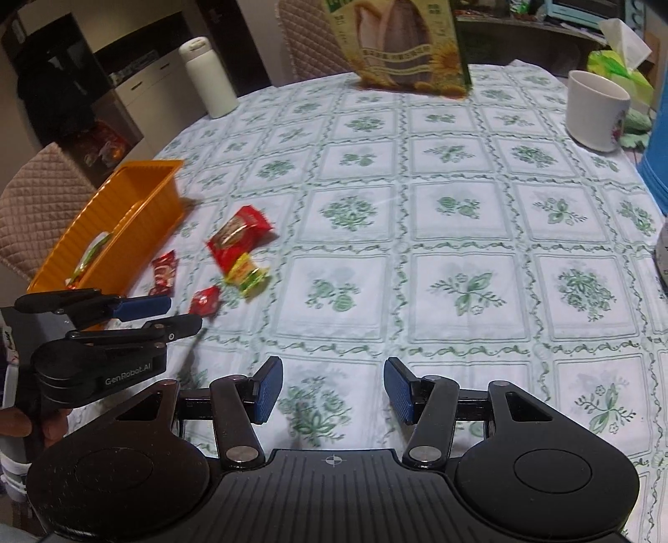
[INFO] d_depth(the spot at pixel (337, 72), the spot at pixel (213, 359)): 0.736 metres.
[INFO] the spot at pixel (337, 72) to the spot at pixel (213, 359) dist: 1.143 metres.
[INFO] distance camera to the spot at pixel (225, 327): 0.245 metres.
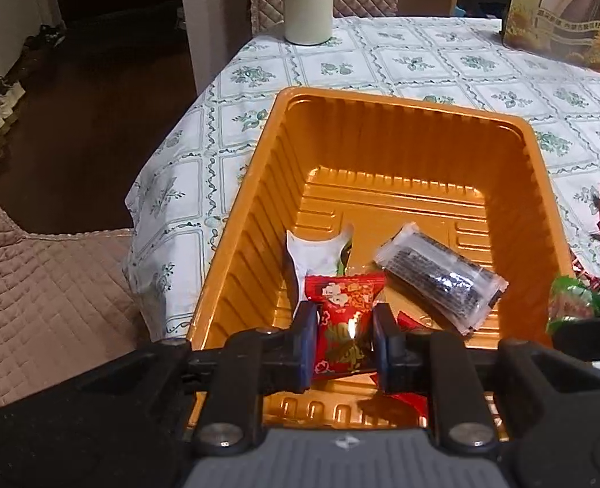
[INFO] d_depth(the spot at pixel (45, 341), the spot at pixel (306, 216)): 0.281 metres.
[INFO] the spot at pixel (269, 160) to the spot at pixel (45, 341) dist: 0.575 metres.
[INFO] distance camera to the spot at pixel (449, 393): 0.073 metres.
